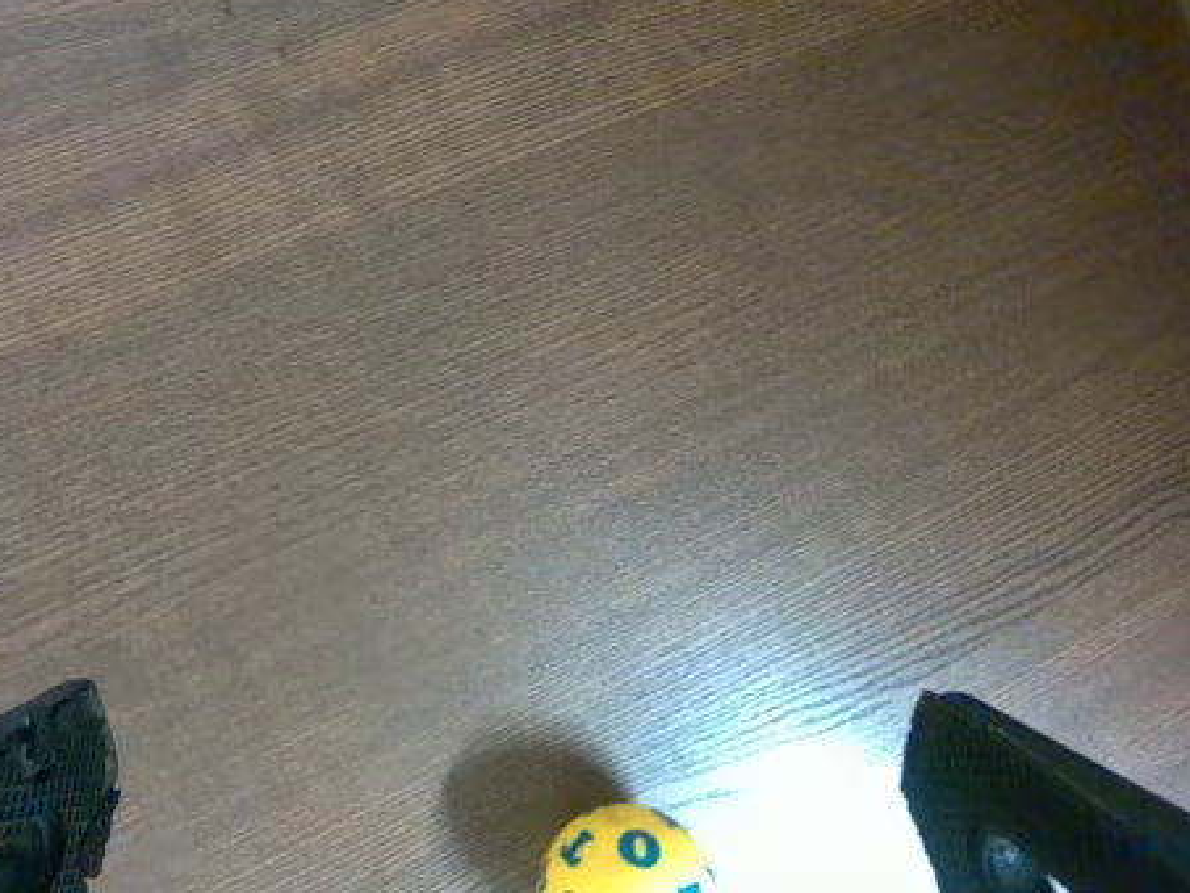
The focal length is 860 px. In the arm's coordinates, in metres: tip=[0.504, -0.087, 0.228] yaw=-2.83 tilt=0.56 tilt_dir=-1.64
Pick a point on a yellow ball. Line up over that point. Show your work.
Yellow ball: pixel (623, 852)
Where the gripper would land: (380, 559)
Error right in the picture: about 0.084 m
Error up in the picture: about -0.101 m
Picture right, in the arm's axes = (cos(yaw), sin(yaw)) = (cos(-2.83), sin(-2.83)) = (-0.952, -0.307)
Picture up, in the arm's axes = (-sin(yaw), cos(yaw)) = (0.307, -0.952)
Move = error right * picture right + error up * picture up = 0.084 * (-0.952, -0.307) + (-0.101) * (0.307, -0.952) = (-0.111, 0.070) m
Target = tip + move = (0.504, -0.087) + (-0.111, 0.070) = (0.393, -0.017) m
Length of the move = sqrt((-0.111)^2 + 0.070^2) = 0.131 m
Lined up before the move (within 0.02 m)? 0.131 >= 0.02, so no
